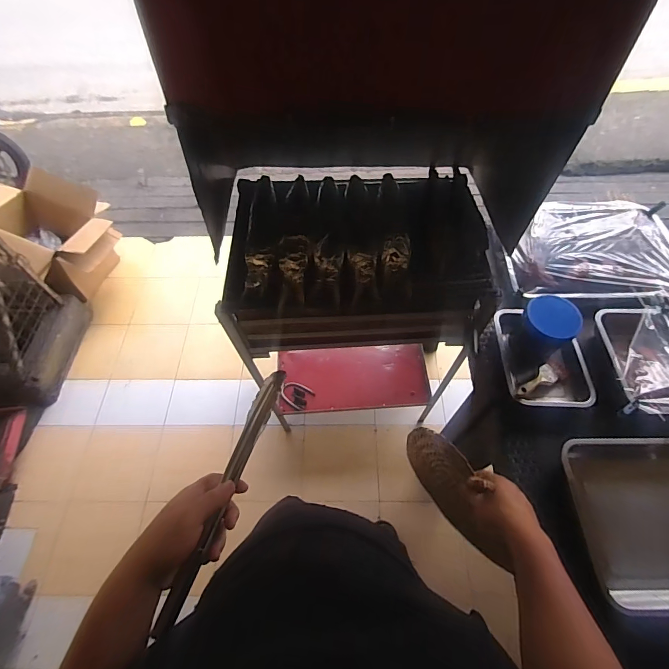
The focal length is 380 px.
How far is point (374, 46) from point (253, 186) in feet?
1.30

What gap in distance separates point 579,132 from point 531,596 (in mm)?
697

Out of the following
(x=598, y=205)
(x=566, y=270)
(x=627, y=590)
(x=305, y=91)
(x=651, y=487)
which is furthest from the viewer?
(x=598, y=205)

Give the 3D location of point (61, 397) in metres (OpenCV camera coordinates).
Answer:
(-1.148, 0.265, 1.602)

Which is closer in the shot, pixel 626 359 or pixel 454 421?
pixel 626 359

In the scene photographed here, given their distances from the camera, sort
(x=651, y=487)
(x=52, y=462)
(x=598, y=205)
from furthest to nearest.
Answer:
(x=52, y=462) > (x=598, y=205) > (x=651, y=487)

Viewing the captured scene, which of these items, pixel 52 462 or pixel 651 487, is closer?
pixel 651 487

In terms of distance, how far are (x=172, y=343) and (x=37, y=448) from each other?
2.161 feet

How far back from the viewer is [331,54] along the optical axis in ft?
2.04

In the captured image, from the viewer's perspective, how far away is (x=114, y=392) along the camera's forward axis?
5.359ft

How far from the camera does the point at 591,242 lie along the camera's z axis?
1.03m

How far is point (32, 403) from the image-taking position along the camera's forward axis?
151.0cm

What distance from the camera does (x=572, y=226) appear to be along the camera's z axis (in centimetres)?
106.9

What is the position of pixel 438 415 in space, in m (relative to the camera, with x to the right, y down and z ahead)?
(0.432, 0.335, 1.576)

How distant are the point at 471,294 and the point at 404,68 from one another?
1.466 feet

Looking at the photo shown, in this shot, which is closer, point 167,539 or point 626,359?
point 167,539

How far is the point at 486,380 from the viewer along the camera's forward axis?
942 millimetres

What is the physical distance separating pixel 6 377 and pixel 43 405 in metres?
0.17

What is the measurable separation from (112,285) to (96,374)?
0.50 meters

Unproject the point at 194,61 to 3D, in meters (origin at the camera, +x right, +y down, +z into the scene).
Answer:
(-0.200, -0.390, 0.544)

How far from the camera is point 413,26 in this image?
58.8 centimetres

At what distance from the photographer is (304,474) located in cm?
152.0

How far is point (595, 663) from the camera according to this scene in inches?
16.46
